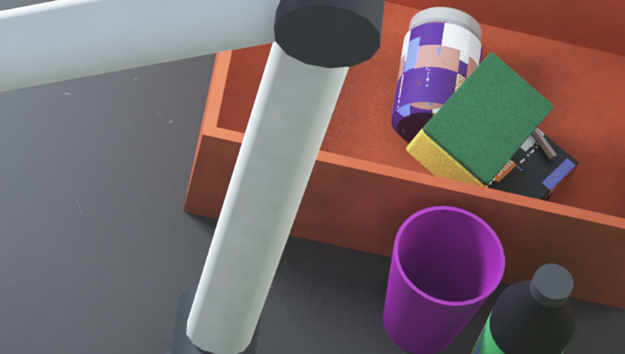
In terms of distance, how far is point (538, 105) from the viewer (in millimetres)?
2038

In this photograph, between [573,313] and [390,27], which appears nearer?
[573,313]

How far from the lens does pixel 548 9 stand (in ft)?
7.07

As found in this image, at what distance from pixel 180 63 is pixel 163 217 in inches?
6.03

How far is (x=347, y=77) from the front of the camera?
213.4 centimetres

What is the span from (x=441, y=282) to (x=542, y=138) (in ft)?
0.54

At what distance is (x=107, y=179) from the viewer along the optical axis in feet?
6.71

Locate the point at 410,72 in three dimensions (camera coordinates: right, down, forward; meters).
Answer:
(0.081, -0.087, 2.081)

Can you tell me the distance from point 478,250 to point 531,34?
0.951 feet

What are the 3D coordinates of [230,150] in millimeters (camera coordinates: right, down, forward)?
(-64, -21, 1953)

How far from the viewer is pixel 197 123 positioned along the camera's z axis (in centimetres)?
208.7

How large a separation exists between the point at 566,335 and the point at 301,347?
23.0 cm

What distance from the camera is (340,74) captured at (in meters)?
1.51

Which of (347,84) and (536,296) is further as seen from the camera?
(347,84)

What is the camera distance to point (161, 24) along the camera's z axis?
1471 mm

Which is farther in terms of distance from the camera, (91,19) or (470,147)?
(470,147)

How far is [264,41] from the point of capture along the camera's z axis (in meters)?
1.48
